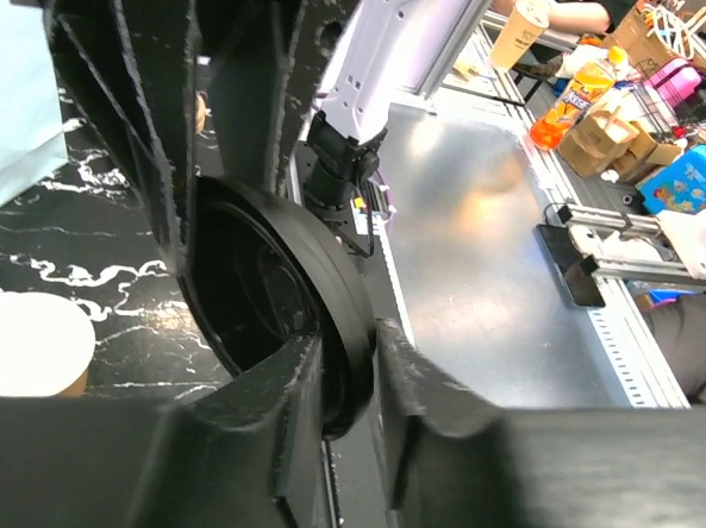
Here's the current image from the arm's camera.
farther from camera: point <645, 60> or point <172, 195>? point <645, 60>
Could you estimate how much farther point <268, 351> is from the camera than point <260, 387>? 0.084 meters
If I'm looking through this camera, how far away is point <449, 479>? 0.051 meters
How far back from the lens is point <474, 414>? 0.070 meters
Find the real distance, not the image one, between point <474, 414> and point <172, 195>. 0.102 meters
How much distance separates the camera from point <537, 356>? 0.640 meters
